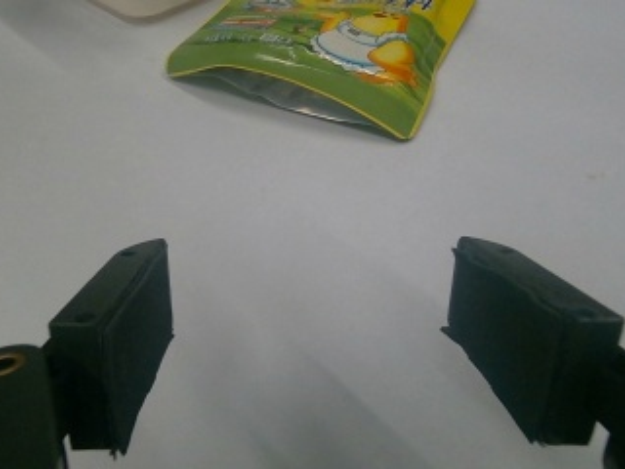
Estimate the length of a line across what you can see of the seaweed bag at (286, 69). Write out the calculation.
Actual size ~ 15.3 cm
Edges: (166, 69), (436, 69)
Size in pixels = 436 - 166 = 270 px
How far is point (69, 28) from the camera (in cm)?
29.2
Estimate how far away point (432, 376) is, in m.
0.14
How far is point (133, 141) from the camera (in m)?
0.21
